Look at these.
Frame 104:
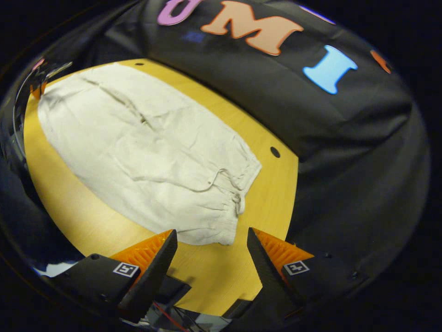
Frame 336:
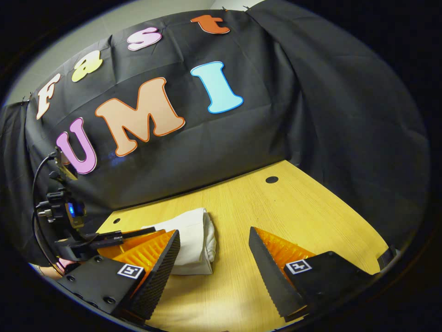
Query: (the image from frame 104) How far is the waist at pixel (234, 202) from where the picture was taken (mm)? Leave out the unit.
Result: 295
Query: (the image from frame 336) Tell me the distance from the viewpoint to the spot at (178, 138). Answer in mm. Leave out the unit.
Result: 592
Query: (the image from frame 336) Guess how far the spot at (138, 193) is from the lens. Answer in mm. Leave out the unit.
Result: 655
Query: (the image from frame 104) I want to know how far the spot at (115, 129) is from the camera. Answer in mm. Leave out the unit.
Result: 257
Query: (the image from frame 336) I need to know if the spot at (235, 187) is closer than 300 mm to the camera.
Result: Nope
